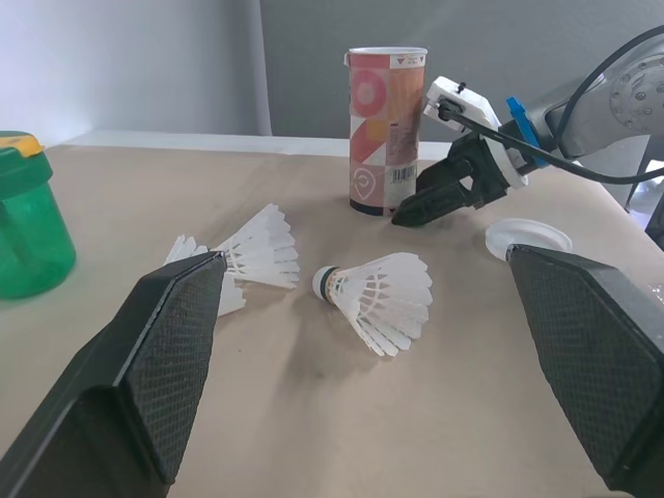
How much extra depth does the point at (50, 263) have over the point at (397, 475)?
around 13cm

how far away is the point at (404, 364) from the camera in this shot
around 25cm

Compute the depth of the point at (648, 371) in camera coordinates.
around 6cm

Under 80cm from the camera, the point at (574, 161)? Answer yes or no.
yes

What is the distance between the camera and the point at (388, 209)?
around 42cm

